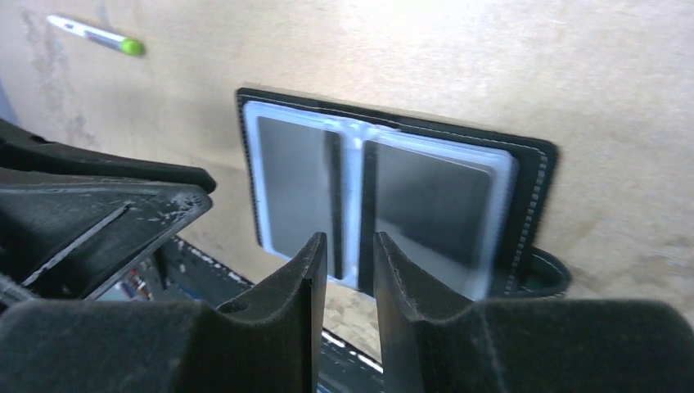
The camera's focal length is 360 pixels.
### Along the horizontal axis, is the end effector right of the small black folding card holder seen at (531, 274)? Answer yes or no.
No.

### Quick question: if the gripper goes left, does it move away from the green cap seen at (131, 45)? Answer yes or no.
No.

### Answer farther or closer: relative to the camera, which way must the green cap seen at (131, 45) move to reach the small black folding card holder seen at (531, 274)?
Closer.

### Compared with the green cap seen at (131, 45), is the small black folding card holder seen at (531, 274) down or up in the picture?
Down.

